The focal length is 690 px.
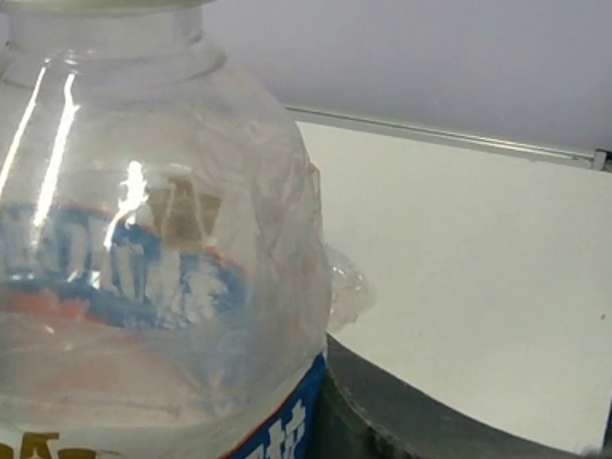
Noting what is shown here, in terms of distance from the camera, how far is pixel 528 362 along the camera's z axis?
0.634 meters

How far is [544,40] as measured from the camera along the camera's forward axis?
2.634 feet

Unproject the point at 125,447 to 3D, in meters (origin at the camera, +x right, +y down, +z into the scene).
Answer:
(-0.020, 0.025, 0.076)

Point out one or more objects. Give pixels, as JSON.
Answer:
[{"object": "clear bottle", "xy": [112, 248]}]

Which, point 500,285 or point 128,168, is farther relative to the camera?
point 500,285

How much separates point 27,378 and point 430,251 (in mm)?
674

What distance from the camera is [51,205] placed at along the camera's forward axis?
7.4 centimetres

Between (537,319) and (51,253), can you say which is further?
(537,319)

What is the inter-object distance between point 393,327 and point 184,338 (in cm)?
60.0

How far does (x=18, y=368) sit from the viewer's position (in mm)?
73

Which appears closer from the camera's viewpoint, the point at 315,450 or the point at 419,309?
the point at 315,450

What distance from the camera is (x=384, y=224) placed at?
76.1 centimetres

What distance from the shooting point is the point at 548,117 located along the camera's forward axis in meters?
0.863

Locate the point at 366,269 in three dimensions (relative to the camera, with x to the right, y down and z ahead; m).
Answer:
(0.056, 0.040, 0.718)

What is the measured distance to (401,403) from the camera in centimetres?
9.1

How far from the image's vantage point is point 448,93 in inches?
35.03

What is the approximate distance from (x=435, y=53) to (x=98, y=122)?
0.825 meters

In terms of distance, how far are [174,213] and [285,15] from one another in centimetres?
86.5
